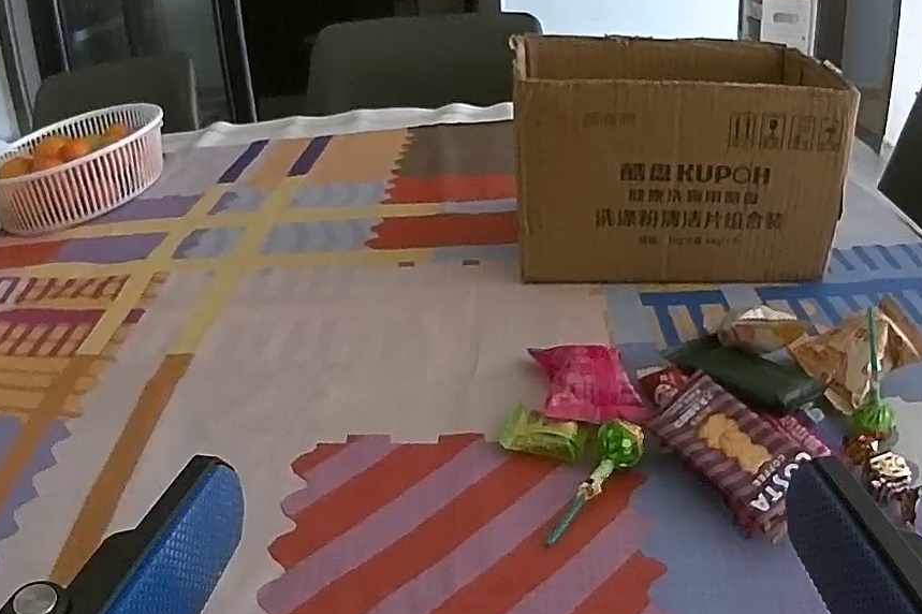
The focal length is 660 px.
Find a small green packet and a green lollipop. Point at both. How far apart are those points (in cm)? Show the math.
Small green packet: pixel (524, 433), depth: about 33.1 cm
Green lollipop: pixel (619, 442), depth: about 30.7 cm
Gap in the image plane: about 4.5 cm
Depth gap = 33.1 - 30.7 = 2.4 cm
Distance = sqrt(gap in the image plane^2 + depth gap^2) = sqrt(4.5^2 + 2.4^2) = 5.1 cm
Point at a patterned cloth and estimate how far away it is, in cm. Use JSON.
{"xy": [316, 311], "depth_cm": 45.3}
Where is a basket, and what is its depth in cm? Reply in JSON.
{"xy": [77, 190], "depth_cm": 59.3}
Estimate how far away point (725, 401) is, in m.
0.313
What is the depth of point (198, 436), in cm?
34.2
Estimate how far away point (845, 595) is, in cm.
7.9
